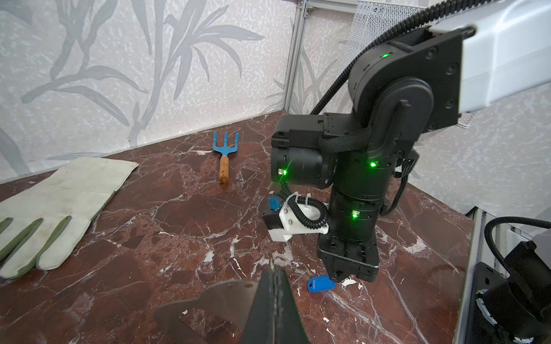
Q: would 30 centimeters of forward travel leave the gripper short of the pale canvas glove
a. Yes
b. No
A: b
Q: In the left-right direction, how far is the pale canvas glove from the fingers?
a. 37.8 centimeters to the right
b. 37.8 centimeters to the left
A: b
